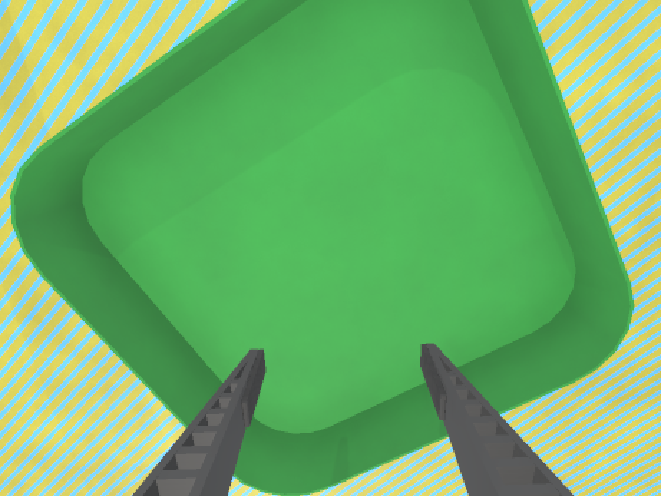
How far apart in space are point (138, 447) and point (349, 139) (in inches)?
13.58

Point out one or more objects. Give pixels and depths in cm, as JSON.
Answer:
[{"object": "bin", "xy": [334, 221], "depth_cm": 27.4}]

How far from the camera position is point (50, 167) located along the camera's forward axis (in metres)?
0.231

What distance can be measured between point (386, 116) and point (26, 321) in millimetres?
331

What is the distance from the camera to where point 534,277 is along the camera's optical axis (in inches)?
11.18

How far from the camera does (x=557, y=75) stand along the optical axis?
0.781ft

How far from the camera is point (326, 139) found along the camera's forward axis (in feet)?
0.836

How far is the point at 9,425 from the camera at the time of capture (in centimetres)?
35.6

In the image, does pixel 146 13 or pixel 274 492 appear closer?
pixel 146 13

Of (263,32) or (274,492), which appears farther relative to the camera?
(274,492)

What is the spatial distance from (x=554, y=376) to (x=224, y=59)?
0.309 m

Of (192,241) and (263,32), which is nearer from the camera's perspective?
(263,32)

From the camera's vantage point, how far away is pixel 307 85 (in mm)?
244

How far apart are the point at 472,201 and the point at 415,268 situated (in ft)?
0.213

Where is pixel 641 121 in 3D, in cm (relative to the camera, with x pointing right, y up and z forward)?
(21.2, 8.6, 24.5)

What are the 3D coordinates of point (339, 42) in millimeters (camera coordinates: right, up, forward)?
(6, 130, 234)

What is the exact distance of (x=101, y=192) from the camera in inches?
10.76

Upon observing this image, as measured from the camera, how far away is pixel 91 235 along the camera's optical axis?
27.9 cm
